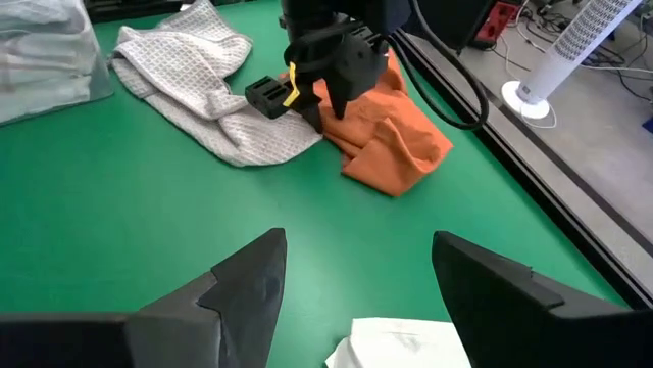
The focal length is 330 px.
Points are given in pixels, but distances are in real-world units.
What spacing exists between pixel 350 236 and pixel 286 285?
9.0cm

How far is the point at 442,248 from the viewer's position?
98 mm

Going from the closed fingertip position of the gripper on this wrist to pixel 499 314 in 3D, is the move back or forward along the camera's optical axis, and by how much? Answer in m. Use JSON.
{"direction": "back", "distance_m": 0.038}

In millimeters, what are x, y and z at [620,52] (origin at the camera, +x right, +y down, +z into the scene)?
(2093, -947, 2373)

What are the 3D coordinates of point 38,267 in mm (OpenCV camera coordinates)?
(-273, 78, 302)

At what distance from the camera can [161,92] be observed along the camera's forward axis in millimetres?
419

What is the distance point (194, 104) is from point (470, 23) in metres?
1.908

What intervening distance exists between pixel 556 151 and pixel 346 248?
1.848 metres

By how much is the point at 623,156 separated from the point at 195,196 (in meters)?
2.323

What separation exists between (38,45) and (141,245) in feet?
0.741

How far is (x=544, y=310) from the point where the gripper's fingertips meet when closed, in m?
0.058

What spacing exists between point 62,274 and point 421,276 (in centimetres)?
35.6

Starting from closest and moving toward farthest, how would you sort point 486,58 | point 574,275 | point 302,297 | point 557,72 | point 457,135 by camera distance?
1. point 302,297
2. point 574,275
3. point 457,135
4. point 557,72
5. point 486,58

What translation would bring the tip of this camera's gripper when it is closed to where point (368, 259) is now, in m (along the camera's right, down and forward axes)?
(0.029, 0.065, 0.256)

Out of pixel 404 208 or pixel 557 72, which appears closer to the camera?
pixel 404 208

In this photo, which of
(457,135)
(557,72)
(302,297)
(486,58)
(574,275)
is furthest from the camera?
(486,58)

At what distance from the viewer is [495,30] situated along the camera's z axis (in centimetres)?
200.2

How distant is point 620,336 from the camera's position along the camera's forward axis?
0.044 meters

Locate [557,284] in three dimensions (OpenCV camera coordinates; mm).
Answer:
(47, 21, 68)

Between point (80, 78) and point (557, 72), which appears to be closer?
point (80, 78)

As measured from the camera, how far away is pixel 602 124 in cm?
196.4

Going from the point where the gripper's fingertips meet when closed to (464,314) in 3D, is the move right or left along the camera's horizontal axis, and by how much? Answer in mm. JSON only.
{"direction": "right", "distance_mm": 24}

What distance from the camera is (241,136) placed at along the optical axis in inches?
15.32

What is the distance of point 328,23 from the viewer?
326 mm

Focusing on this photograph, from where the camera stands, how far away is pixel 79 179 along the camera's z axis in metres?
0.353

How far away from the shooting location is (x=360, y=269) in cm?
35.7
